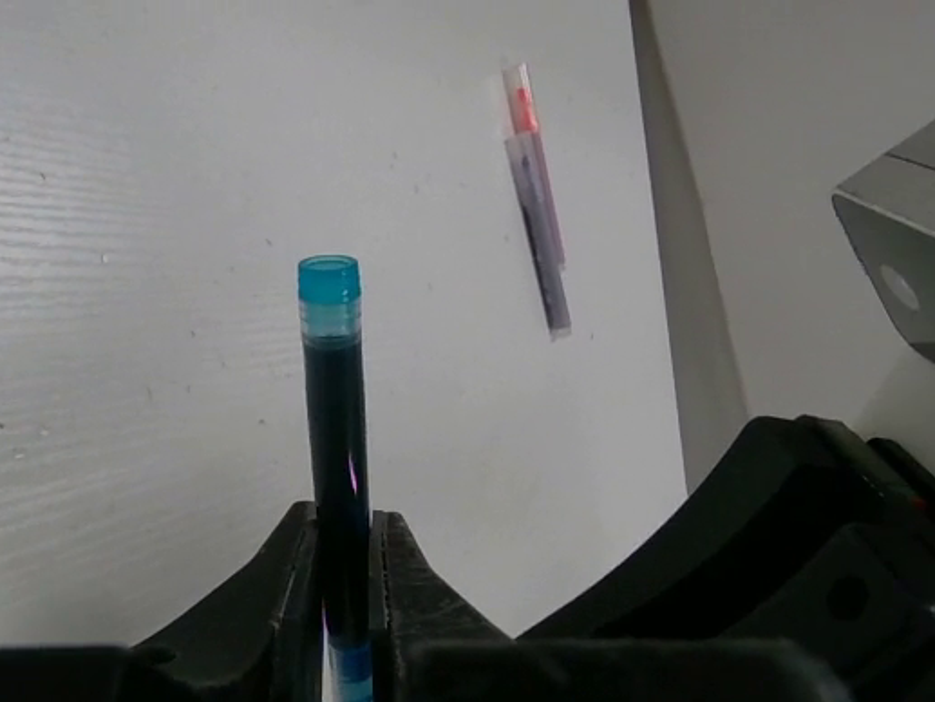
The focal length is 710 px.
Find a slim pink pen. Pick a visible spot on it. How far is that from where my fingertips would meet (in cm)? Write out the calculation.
Where the fingertips would meet: pixel (349, 521), depth ~ 14.9 cm
Slim pink pen: pixel (536, 218), depth ~ 40.7 cm
Ahead = object depth - fingertip depth = 40.7 - 14.9 = 25.8 cm
Right of the fingertips ~ 9.7 cm
Down from the fingertips ~ -14.7 cm
Straight-line distance = sqrt(ahead**2 + right**2 + down**2) = sqrt(25.8**2 + 9.7**2 + (-14.7)**2) = 31.2 cm
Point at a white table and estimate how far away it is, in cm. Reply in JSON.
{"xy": [29, 326], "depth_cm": 18.3}
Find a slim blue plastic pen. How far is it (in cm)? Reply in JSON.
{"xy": [335, 417], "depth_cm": 11.7}
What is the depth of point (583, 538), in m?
0.45
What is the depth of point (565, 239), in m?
0.45
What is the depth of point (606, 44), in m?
0.54
